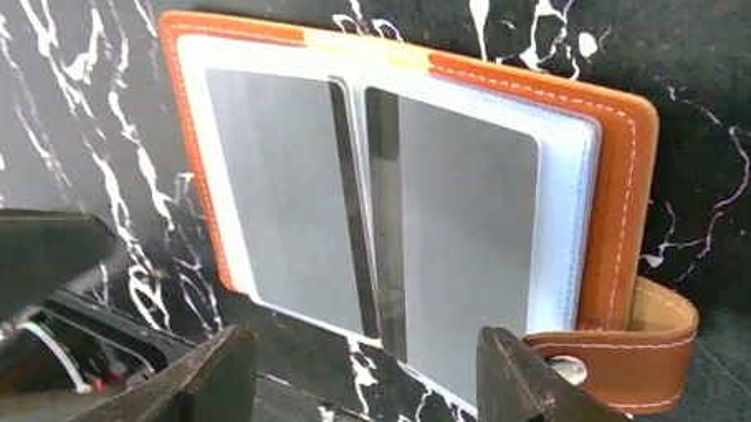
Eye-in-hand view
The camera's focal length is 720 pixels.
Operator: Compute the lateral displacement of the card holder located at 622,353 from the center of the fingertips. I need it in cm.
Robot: From here, 5.9 cm to the right.
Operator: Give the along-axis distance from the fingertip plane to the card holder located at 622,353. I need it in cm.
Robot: 0.6 cm along the approach axis.
